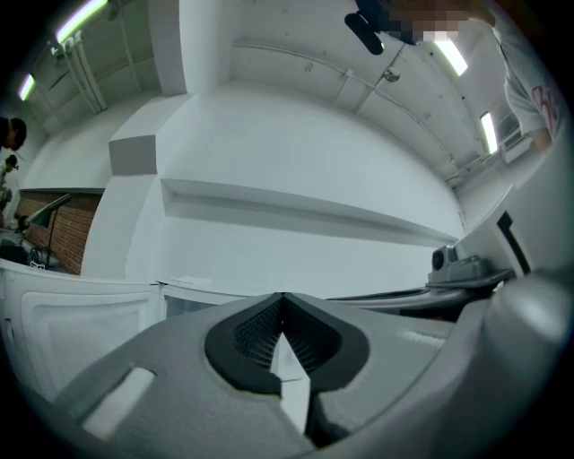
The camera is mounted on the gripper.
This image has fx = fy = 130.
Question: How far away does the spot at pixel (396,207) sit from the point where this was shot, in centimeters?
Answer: 89.4 cm.

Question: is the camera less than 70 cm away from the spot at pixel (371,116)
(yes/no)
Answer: No.

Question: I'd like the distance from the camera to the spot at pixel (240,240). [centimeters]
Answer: 70.5 cm.

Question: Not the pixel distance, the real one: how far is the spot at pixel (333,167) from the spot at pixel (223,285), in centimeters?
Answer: 96.7 cm.

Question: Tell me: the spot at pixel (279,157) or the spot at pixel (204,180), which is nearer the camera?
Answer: The spot at pixel (204,180).

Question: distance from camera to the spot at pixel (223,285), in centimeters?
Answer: 61.4 cm.

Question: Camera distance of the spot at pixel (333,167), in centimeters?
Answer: 83.8 cm.

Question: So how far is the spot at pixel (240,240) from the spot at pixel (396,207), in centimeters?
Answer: 116.7 cm.

